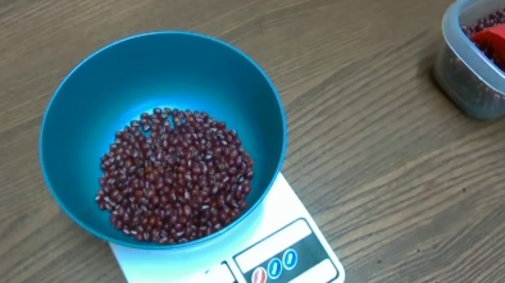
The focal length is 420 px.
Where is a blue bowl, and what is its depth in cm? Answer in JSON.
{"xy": [163, 137], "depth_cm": 34.4}
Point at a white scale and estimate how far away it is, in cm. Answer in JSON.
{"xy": [291, 266], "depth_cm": 32.8}
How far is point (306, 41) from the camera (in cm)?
44.4
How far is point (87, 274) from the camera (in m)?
0.344
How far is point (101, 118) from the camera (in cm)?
33.6
